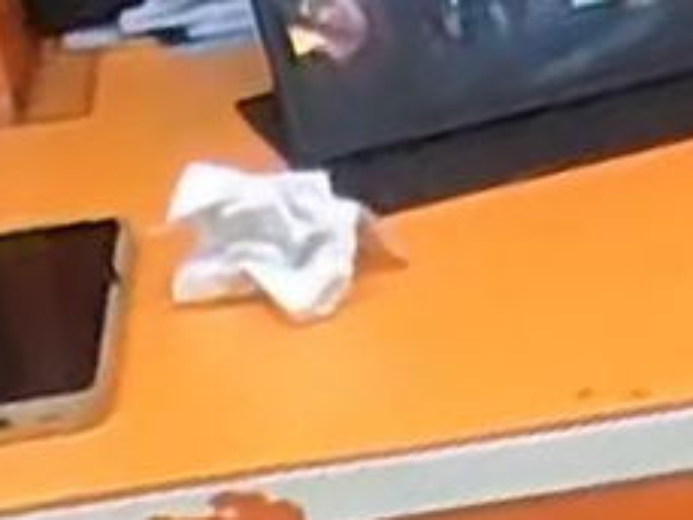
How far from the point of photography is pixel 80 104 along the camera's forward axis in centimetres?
106.6

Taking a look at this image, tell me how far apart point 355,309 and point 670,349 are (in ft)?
0.42

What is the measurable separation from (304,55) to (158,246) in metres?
0.14

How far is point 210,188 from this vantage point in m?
0.81

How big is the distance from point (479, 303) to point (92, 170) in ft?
0.74

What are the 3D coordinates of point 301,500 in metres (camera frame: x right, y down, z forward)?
(-0.015, 0.079, 0.724)

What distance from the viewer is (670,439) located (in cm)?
70.3

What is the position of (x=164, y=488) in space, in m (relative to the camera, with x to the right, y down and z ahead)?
(-0.059, 0.075, 0.721)

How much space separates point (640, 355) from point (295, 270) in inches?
5.35

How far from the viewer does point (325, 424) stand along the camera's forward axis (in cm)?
74.0

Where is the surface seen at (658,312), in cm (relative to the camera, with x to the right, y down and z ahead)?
(11.4, 2.0, 79.6)

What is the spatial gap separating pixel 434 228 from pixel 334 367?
9.5cm

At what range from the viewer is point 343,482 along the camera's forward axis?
0.72 m

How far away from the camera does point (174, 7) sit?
1166mm

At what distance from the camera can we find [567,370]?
2.542 ft

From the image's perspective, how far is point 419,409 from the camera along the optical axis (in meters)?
0.74

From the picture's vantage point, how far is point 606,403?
716 millimetres

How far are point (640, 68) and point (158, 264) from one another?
0.27 metres
